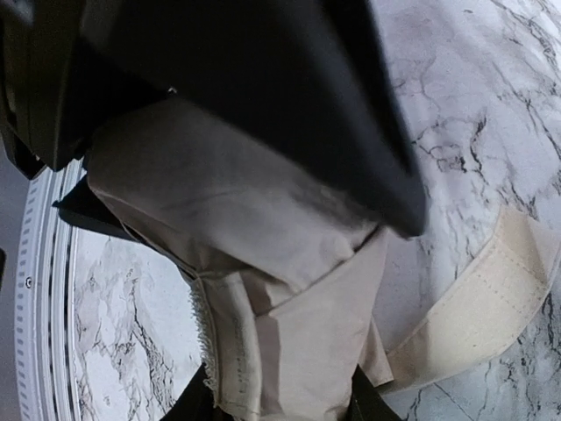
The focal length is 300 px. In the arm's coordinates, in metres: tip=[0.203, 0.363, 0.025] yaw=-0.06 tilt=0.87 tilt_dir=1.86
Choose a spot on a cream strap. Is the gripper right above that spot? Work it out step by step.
Cream strap: pixel (487, 303)
Going straight down, the gripper lands at: (276, 362)
Error right in the picture ~ 0.075 m
Error up in the picture ~ 0.014 m
Picture right, in the arm's axes = (cos(yaw), sin(yaw)) = (cos(-0.06), sin(-0.06)) = (0.998, -0.060)
Picture up, in the arm's axes = (-sin(yaw), cos(yaw)) = (0.060, 0.998)
Move = error right * picture right + error up * picture up = 0.075 * (0.998, -0.060) + 0.014 * (0.060, 0.998) = (0.076, 0.009) m
Goal = tip + move = (0.203, 0.363) + (0.076, 0.009) = (0.279, 0.372) m
Distance to move = sqrt(0.076**2 + 0.009**2) = 0.077 m
Lined up (within 0.02 m)? 0.077 >= 0.02, so no
